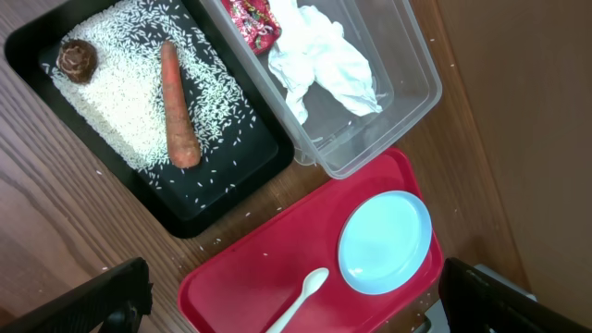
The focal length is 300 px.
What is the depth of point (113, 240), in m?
0.373
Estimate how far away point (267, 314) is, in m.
0.470
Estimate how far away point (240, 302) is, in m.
0.449
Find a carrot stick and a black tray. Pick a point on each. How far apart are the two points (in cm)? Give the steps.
Carrot stick: at (183, 151), depth ~ 34.3 cm
Black tray: at (264, 155), depth ~ 41.5 cm
Difference across the image ~ 8.4 cm
Depth difference = 41.5 - 34.3 = 7.2 cm
Total distance = sqrt(difference across the image**2 + depth difference**2) = sqrt(8.4**2 + 7.2**2) = 11.1 cm
